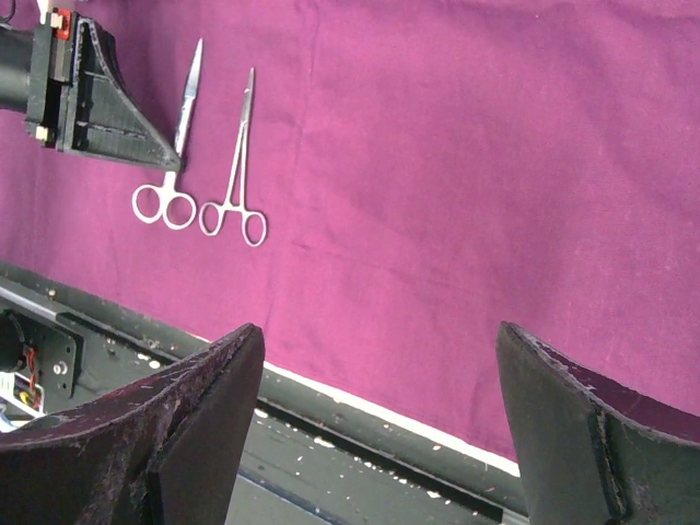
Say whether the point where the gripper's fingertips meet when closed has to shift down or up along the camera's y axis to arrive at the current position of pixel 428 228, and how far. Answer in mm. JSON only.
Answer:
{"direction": "up", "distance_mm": 45}

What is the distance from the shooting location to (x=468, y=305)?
0.316m

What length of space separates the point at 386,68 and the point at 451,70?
0.155 ft

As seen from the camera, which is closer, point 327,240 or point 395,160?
point 395,160

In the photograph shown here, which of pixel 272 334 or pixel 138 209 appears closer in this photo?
pixel 272 334

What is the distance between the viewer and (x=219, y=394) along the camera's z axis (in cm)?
11.0

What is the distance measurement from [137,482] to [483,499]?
1.040 ft

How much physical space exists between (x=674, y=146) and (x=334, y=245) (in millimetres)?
230

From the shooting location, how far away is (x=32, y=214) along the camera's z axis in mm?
530

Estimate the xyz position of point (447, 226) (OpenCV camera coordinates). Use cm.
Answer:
(6.7, -2.4, 31.8)

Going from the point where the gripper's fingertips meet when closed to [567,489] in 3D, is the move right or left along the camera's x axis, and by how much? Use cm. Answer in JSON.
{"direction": "right", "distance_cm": 3.3}

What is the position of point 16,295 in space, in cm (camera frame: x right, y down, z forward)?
(-37.0, 3.7, 55.7)

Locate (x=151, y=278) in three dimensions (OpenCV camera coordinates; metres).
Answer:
(-0.183, 0.015, 0.454)

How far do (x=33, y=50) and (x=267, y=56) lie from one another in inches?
6.31

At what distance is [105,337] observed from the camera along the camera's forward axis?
49.4 centimetres

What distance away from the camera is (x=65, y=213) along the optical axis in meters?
0.505

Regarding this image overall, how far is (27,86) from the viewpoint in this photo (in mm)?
363

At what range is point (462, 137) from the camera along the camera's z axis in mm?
310

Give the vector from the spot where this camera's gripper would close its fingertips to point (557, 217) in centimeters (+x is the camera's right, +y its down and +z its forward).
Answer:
(12.0, -5.0, 13.7)

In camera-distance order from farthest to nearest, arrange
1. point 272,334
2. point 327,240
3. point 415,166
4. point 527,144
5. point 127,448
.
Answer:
point 272,334, point 327,240, point 415,166, point 527,144, point 127,448

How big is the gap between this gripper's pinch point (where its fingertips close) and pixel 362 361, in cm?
21.5

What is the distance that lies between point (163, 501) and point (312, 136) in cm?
31.1

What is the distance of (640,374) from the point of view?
0.268m

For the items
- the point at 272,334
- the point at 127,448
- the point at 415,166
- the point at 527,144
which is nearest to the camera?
the point at 127,448

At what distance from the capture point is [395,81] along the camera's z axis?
12.94 inches

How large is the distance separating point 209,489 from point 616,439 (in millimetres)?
84

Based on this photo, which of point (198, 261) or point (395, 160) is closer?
point (395, 160)
